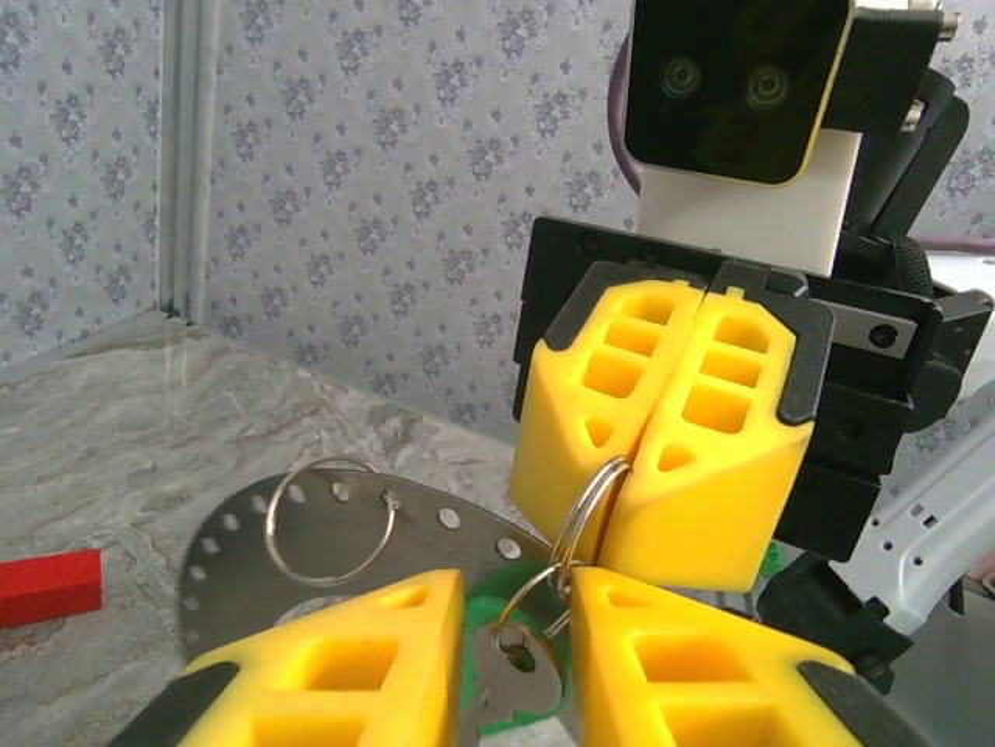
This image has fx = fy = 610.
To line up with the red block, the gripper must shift left.
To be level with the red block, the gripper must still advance 21.8 centimetres.
